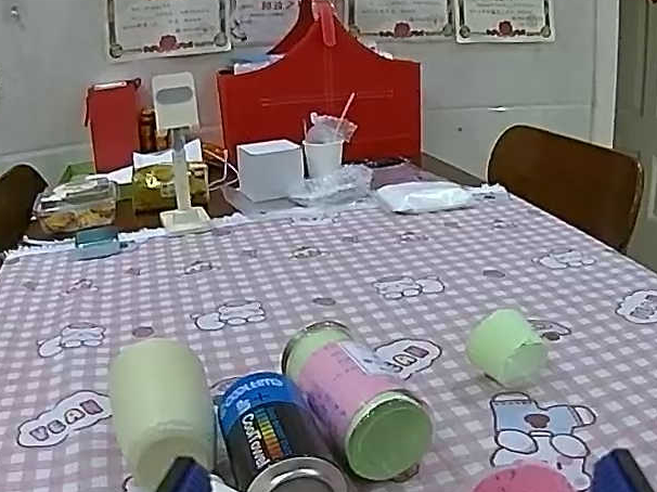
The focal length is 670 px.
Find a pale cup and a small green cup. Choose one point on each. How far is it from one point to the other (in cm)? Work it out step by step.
Pale cup: pixel (158, 403), depth ≈ 42.4 cm
Small green cup: pixel (507, 346), depth ≈ 54.5 cm
Difference across the image ≈ 25.3 cm
Depth difference = 54.5 − 42.4 = 12.1 cm
Total distance = √(difference across the image² + depth difference²) = √(25.3² + 12.1²) = 28.0 cm
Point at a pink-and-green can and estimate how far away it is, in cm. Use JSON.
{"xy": [359, 398], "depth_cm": 44.1}
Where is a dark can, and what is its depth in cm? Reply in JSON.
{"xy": [272, 447], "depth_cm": 39.0}
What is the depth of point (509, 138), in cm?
136.8
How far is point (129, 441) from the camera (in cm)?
40.9
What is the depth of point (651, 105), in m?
2.473
